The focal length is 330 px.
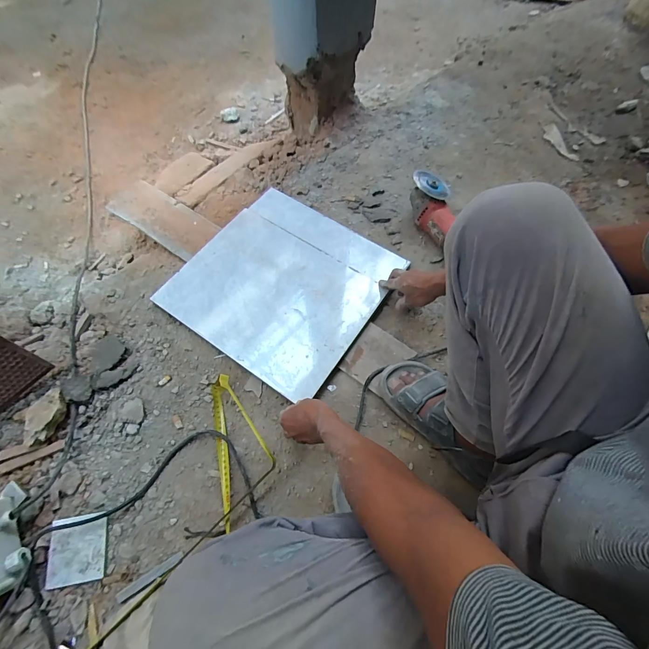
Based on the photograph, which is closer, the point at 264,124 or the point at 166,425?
the point at 166,425

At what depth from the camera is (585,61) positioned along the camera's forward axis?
3.921 feet

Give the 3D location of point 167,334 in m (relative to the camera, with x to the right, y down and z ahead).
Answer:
(-0.321, 0.021, 0.684)

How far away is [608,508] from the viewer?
0.613 feet

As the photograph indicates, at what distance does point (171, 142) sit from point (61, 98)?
487 millimetres

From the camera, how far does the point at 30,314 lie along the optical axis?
695mm

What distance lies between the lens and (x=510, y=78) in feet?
3.679

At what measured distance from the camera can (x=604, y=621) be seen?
0.472 ft

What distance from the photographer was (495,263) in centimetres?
28.6

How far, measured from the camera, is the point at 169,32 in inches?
55.42

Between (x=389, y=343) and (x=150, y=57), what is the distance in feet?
5.053

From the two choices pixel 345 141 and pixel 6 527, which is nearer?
pixel 6 527

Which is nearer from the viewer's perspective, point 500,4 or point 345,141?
point 345,141

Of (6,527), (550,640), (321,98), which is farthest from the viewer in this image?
(321,98)

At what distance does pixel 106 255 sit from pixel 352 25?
0.846 m

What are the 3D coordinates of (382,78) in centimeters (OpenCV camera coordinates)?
(22.6, -95.8, 130.2)

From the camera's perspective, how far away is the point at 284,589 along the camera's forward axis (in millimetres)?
237

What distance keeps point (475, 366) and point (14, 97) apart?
176.5 cm

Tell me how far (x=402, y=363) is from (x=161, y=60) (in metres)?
1.544

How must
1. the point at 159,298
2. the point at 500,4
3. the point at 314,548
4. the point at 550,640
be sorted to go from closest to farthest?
the point at 550,640
the point at 314,548
the point at 159,298
the point at 500,4

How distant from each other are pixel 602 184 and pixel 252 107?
1129 millimetres

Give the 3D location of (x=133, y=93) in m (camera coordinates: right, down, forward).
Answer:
(-0.708, -0.856, 1.236)

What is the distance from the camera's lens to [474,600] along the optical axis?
171mm
